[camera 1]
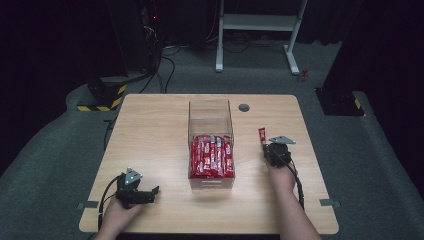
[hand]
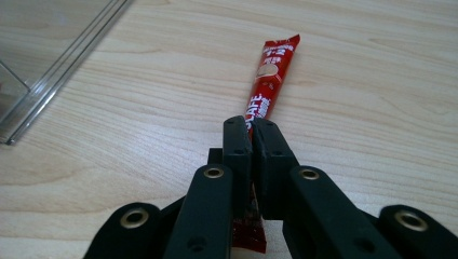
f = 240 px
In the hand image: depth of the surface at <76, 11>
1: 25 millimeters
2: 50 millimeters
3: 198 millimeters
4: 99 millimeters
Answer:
3
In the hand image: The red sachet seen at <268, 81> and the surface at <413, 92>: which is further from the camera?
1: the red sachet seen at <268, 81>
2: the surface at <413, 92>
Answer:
2
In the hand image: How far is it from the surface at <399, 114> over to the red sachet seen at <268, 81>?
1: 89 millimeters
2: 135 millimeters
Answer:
1
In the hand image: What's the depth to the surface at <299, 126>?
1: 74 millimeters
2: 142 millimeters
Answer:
2
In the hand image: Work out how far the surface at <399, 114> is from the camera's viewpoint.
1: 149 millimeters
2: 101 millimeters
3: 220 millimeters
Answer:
1
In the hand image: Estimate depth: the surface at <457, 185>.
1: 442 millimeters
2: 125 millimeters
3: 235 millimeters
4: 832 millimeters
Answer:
2
